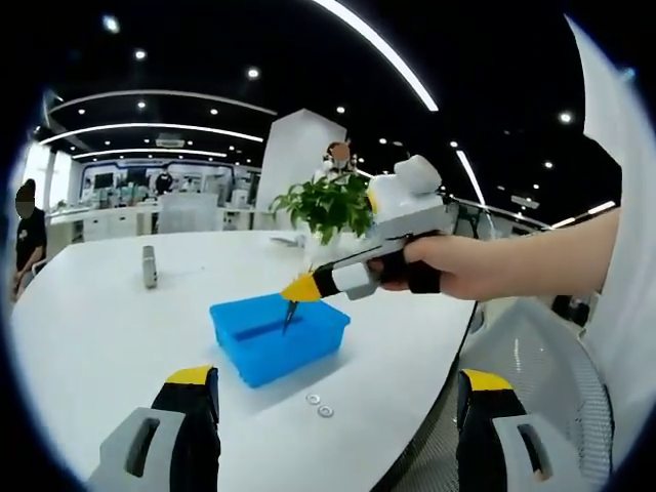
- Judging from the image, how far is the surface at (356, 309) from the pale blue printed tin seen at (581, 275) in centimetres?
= pale blue printed tin not found
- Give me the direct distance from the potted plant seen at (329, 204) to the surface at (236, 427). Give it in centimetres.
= 65.9
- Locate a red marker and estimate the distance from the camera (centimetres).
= no red marker in this image
